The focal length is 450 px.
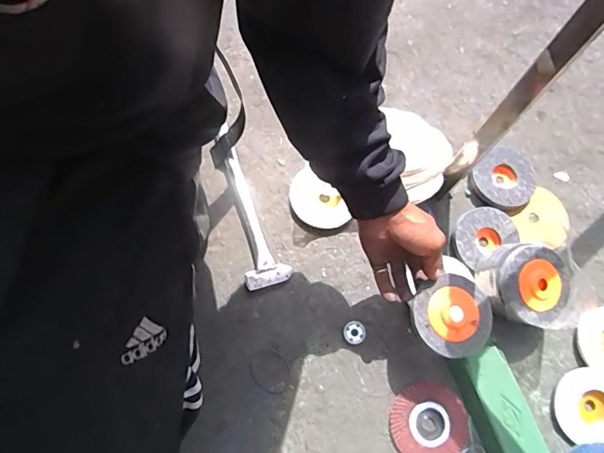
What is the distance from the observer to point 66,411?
0.34 metres

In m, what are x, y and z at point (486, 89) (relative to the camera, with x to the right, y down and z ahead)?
(0.301, -0.223, 0.735)

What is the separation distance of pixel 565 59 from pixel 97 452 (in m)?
0.50

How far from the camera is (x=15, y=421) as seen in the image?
0.33m

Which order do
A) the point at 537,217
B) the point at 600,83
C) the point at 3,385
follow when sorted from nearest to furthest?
the point at 3,385 → the point at 537,217 → the point at 600,83

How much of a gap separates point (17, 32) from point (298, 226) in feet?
1.33

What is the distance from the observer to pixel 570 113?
72.5 cm

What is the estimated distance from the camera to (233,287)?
0.62m

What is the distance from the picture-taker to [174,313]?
40.3 cm

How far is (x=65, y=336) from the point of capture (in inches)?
13.84

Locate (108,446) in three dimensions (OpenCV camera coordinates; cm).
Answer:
(-14.8, 16.9, 35.1)

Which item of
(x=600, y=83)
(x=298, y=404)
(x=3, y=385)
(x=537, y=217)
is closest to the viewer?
(x=3, y=385)

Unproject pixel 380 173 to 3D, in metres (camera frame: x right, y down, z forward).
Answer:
(0.076, -0.051, 0.438)

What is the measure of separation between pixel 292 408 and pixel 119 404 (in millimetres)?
264

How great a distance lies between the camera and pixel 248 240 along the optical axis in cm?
64.1

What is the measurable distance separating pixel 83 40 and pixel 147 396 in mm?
281

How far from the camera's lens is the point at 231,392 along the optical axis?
580 millimetres

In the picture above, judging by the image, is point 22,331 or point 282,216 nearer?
point 22,331

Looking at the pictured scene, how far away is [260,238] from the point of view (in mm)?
628

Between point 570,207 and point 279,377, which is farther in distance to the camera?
point 570,207

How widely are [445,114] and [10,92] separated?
0.59m

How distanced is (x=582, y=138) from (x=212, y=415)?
685mm

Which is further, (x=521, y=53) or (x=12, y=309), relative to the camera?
(x=521, y=53)
